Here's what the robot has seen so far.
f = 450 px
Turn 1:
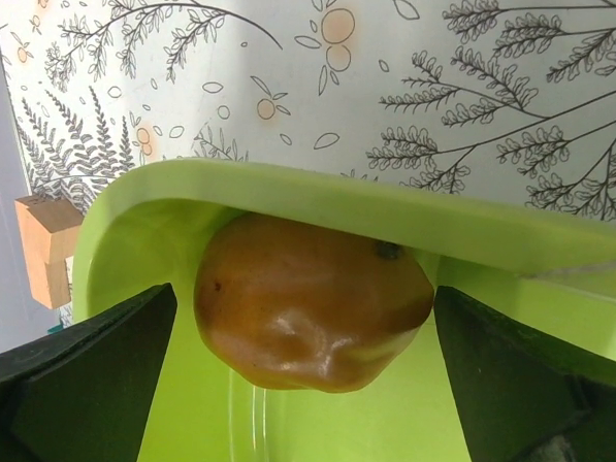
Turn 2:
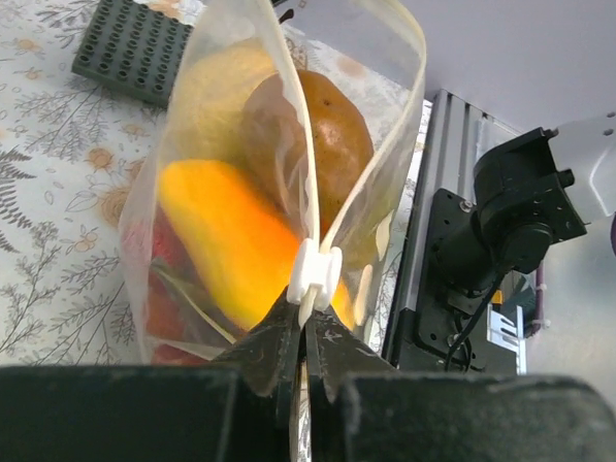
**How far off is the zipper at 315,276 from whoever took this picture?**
12.2 cm

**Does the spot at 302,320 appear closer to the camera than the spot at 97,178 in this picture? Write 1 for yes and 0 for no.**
1

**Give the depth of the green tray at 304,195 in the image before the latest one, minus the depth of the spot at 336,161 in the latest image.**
-9.3 cm

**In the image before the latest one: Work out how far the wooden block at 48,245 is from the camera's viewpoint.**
26.1 cm

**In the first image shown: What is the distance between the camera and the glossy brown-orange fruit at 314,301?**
12.8 cm

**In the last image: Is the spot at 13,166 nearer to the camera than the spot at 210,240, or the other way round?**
The spot at 210,240

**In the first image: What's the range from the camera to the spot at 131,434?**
11.3 cm

